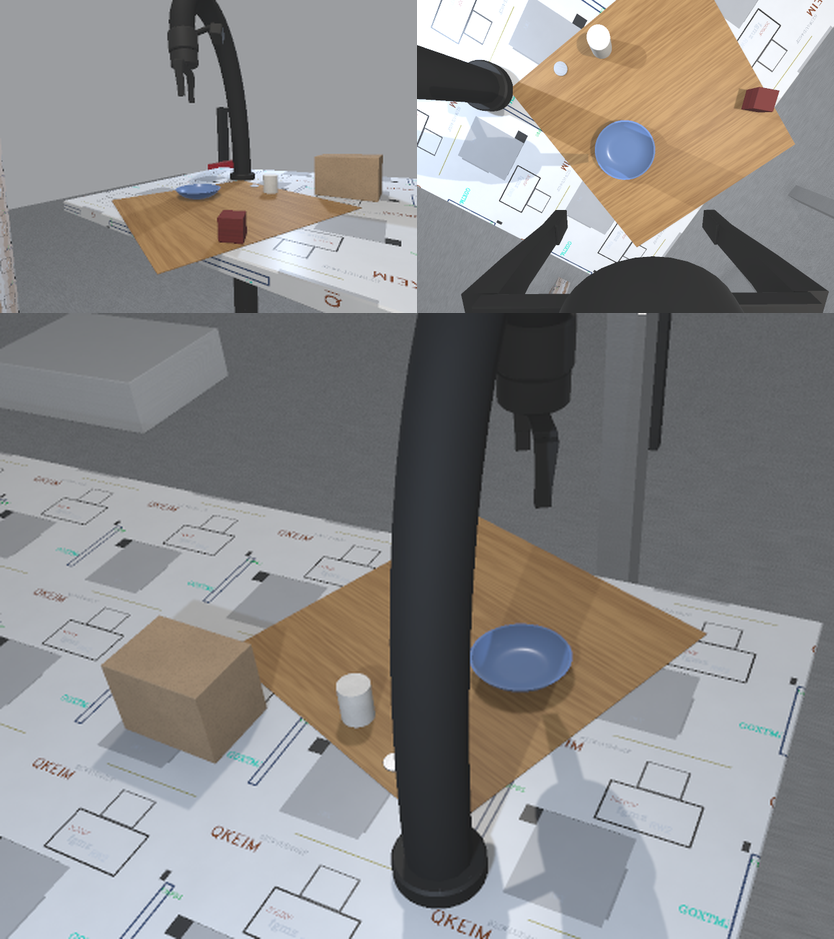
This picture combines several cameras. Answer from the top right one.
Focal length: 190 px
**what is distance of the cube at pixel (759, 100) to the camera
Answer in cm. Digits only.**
34.2

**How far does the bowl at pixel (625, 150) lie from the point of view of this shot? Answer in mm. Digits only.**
392

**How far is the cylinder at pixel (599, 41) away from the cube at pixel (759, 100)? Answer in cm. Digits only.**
29.6

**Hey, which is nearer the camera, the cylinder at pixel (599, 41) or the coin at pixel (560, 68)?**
cylinder

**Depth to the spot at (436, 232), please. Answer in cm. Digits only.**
140.0

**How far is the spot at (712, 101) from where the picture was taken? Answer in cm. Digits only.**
37.8

